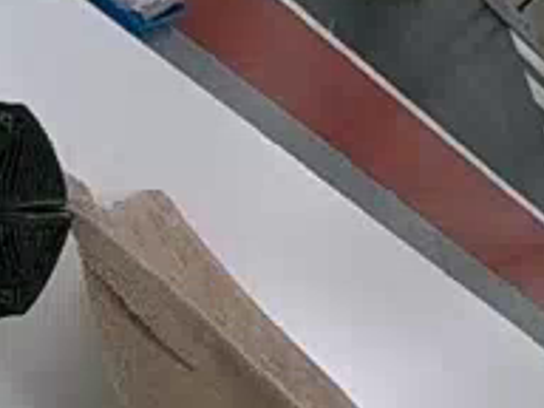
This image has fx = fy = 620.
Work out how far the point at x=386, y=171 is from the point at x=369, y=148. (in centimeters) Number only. 12.4
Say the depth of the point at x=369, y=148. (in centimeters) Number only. 266.3
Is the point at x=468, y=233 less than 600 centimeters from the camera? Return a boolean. true
